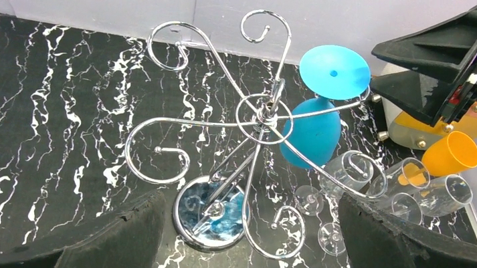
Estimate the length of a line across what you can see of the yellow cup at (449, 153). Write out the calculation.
Physical size ~ 7.3 cm
Edge pixels: (440, 140), (461, 171)
Size in the image = sqrt((461 - 440)**2 + (171 - 140)**2) = 37 px
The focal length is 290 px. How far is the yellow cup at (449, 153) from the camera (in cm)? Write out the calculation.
Distance = focal length * physical size / size in the image = 290 * 7.3 / 37 = 57.2 cm
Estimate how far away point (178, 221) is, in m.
0.51
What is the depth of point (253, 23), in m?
0.68
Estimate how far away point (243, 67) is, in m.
0.73
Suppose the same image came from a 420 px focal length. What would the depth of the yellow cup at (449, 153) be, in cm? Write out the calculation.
Distance = focal length * physical size / size in the image = 420 * 7.3 / 37 = 82.9 cm
